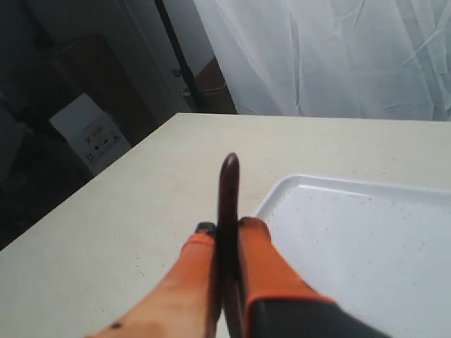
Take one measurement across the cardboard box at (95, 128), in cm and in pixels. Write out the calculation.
Physical size ≈ 21.0 cm
Endpoints: (72, 148), (110, 117)
Apparent size = √((110 - 72)² + (148 - 117)²) = 49 px
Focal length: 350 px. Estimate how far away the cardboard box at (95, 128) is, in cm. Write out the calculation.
Distance from the camera = focal length · physical size / apparent size = 350 · 21.0 / 49 = 150.0 cm
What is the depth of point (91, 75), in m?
1.591
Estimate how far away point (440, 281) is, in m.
0.295
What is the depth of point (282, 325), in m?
0.056
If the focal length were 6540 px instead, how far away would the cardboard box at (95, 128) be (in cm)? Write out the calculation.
Distance from the camera = focal length · physical size / apparent size = 6540 · 21.0 / 49 = 2802.9 cm
